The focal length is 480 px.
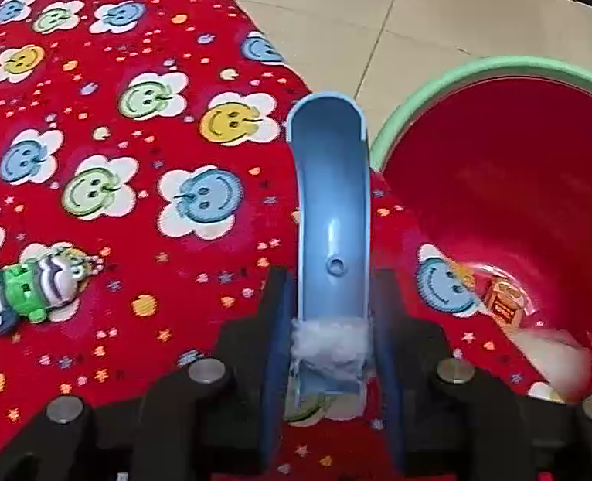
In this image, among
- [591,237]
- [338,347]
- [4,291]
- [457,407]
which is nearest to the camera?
[457,407]

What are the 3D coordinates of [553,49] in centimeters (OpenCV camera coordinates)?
(70.7, -50.6, 108.8)

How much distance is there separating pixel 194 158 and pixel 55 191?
0.070 m

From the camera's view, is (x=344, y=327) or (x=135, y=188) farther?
(x=135, y=188)

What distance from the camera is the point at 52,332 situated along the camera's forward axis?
17.2cm

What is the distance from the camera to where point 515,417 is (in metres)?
0.066

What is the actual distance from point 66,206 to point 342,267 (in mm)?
144

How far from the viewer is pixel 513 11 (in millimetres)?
1168

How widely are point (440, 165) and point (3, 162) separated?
0.291 m

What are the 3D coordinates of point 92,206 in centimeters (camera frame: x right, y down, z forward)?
(-9.1, -1.2, 19.9)

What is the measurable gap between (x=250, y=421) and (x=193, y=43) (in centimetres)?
23.4

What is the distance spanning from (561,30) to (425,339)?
1420mm

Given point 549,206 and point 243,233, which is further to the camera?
point 549,206

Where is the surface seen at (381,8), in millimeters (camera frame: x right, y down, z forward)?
(225, -620, 1155)

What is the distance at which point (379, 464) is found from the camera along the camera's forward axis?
150 mm

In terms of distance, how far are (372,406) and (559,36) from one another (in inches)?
53.36

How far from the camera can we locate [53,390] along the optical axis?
0.528 ft

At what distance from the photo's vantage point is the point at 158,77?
23.9cm

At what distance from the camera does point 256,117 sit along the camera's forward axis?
0.728 feet

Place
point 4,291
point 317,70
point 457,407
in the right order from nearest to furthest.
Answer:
1. point 457,407
2. point 4,291
3. point 317,70

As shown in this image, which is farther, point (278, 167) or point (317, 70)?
point (317, 70)

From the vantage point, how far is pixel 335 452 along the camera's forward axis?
0.153m

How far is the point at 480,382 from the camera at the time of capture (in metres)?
0.076
